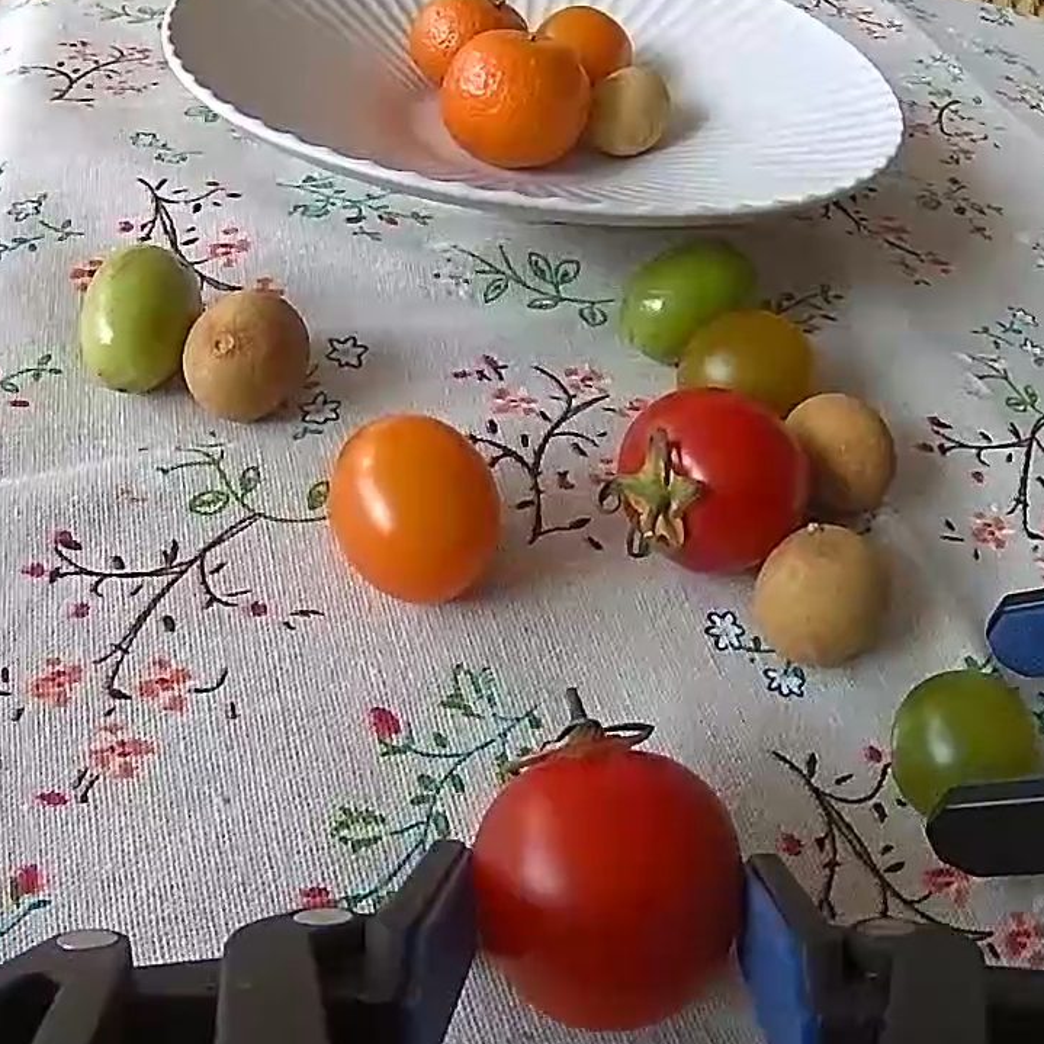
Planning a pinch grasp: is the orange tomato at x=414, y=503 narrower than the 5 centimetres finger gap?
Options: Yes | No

Yes

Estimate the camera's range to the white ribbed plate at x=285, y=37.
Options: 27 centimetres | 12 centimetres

27 centimetres

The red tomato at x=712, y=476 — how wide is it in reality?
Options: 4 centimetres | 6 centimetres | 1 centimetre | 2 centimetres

4 centimetres

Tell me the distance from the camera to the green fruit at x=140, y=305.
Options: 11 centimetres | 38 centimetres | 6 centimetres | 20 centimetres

20 centimetres

